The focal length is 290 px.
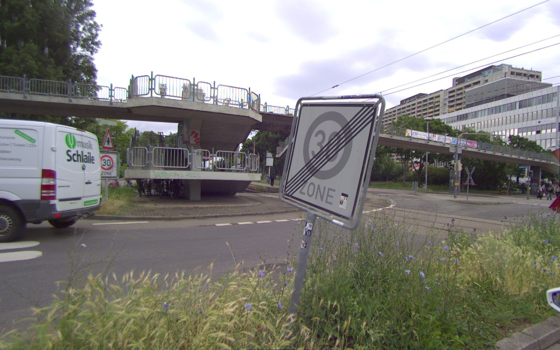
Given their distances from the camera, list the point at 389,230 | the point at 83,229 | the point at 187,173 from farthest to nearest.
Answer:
the point at 187,173 → the point at 389,230 → the point at 83,229

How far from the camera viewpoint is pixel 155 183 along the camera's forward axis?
14.7 metres

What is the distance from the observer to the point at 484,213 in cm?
1354

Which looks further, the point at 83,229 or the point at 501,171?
the point at 501,171

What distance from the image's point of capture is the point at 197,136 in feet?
49.9

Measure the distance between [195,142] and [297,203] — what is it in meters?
13.5

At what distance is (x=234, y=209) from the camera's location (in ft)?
37.2

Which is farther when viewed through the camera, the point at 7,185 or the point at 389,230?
the point at 389,230

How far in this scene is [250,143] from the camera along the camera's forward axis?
5730 centimetres

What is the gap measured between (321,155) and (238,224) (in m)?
6.66

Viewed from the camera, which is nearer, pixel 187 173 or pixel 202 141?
pixel 187 173

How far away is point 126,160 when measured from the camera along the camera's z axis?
1210 cm

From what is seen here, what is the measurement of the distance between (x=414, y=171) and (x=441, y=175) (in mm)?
8347

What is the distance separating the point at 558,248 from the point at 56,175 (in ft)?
30.6

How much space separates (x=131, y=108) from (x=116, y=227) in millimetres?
7128

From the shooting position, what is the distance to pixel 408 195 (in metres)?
22.9

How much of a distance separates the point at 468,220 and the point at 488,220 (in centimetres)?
75

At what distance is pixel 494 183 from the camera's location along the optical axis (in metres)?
57.0

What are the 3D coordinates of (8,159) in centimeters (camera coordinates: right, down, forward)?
(-529, -32, 555)

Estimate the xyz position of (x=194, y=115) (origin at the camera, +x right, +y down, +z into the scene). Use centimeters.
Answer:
(-424, -288, 1392)

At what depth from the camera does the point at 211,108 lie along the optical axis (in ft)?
41.3

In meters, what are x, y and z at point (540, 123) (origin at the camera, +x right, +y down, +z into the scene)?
(69.35, -13.81, 77.02)

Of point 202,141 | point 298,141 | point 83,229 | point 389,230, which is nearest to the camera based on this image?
point 298,141
